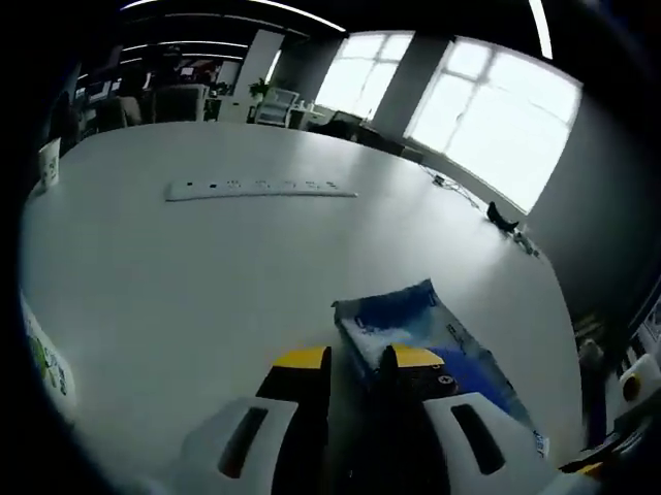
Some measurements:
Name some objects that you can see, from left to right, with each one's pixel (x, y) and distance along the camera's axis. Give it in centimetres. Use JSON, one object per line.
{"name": "white power strip", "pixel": [191, 190], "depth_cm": 20.0}
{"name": "green potted plant", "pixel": [224, 89], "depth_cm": 303.0}
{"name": "green potted plant", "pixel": [258, 90], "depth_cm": 228.3}
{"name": "office chair", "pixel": [275, 109], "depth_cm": 227.8}
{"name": "office chair", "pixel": [342, 125], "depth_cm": 217.3}
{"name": "blue plastic packet", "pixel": [415, 316], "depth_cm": 15.9}
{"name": "black plastic object", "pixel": [495, 217], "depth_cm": 84.9}

